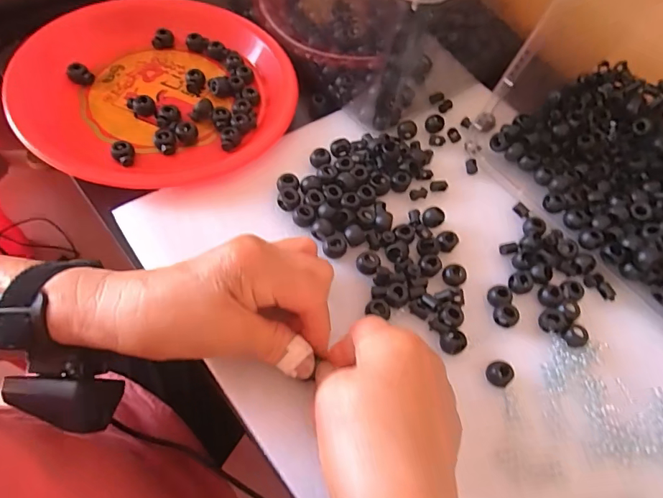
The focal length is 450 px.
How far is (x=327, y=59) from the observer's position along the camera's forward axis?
42.5 cm

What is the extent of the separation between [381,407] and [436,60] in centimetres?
35.1

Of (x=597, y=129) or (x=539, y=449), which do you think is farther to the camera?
(x=597, y=129)

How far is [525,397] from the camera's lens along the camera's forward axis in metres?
0.297

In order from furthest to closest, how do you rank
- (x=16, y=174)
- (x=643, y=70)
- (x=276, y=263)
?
1. (x=16, y=174)
2. (x=643, y=70)
3. (x=276, y=263)

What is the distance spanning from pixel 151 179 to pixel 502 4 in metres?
0.436

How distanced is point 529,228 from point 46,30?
0.448m

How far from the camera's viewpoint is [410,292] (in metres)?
0.322

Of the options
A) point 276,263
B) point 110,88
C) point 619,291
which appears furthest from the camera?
point 110,88

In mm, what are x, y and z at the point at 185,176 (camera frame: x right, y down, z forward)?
(-110, -55, 341)

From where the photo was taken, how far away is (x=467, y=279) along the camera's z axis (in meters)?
0.334

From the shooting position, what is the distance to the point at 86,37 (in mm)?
411

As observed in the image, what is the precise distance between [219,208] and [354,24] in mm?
216

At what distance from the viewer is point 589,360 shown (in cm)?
31.4

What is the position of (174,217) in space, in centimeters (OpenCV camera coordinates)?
(-11.6, -2.4, 33.5)

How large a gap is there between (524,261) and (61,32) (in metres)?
0.442

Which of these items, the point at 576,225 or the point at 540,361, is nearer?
the point at 540,361

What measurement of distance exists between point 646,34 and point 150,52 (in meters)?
0.466

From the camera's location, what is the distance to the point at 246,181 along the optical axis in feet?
1.156

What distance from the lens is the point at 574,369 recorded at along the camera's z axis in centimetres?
31.0

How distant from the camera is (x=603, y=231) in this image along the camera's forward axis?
1.169 feet

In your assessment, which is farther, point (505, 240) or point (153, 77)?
point (153, 77)

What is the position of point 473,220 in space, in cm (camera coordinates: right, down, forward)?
(11.7, -2.4, 37.0)
